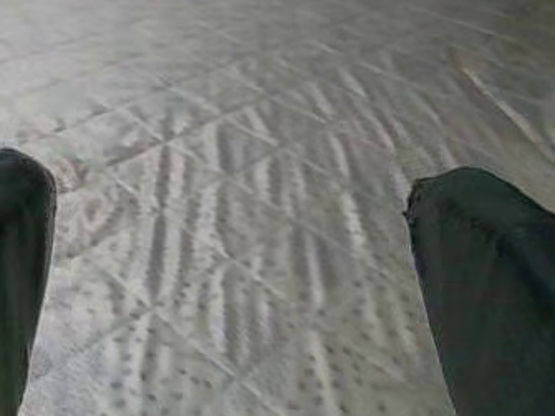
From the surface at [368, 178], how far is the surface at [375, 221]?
7.9 centimeters.
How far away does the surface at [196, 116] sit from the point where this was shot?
85.3 centimeters.
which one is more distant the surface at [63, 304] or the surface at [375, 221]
The surface at [375, 221].
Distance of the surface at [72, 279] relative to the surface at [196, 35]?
55.6 centimeters.
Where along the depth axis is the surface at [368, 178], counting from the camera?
80.2 centimeters.
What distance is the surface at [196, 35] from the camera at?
104.3 centimeters.
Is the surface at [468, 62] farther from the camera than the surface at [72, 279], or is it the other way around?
The surface at [468, 62].
